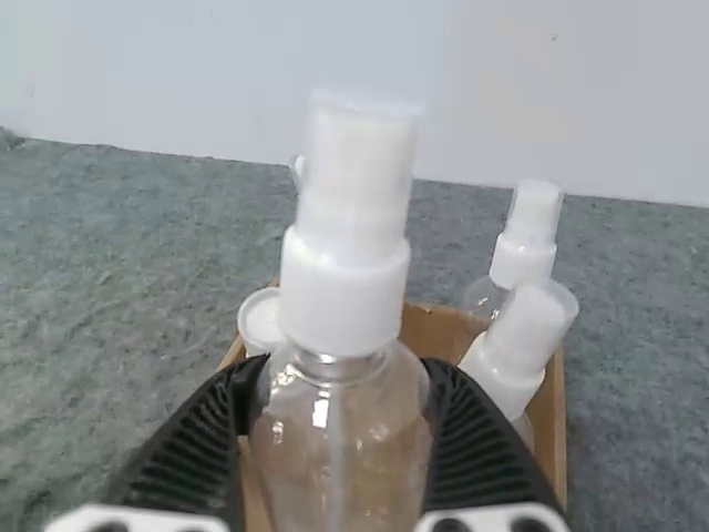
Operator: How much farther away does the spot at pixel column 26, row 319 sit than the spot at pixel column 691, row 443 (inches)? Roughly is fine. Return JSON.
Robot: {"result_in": 2}
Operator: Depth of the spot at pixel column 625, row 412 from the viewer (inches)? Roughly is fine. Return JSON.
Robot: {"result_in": 11}
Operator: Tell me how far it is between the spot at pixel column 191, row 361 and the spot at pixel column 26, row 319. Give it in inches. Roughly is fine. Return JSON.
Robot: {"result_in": 5}
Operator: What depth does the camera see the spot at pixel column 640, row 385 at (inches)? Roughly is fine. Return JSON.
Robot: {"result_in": 12}
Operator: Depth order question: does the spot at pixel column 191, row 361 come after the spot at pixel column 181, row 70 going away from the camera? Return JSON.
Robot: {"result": false}
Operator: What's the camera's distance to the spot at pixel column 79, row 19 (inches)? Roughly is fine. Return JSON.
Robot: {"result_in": 18}
